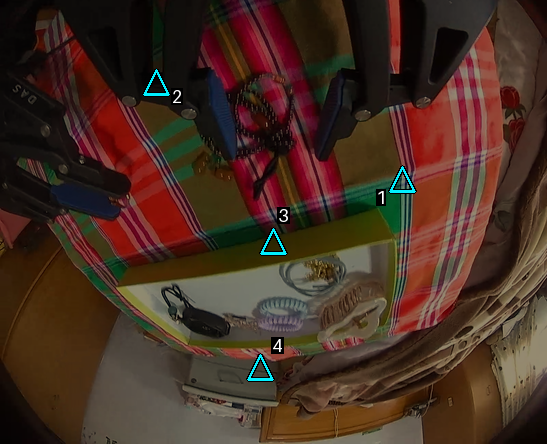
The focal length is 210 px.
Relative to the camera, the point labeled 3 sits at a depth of 15.4 cm.
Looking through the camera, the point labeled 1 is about 12.7 cm away.
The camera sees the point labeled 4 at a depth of 72.9 cm.
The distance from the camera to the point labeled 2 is 6.1 cm.
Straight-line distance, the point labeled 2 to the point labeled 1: 15.3 cm.
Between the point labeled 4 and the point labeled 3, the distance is 88.6 cm.
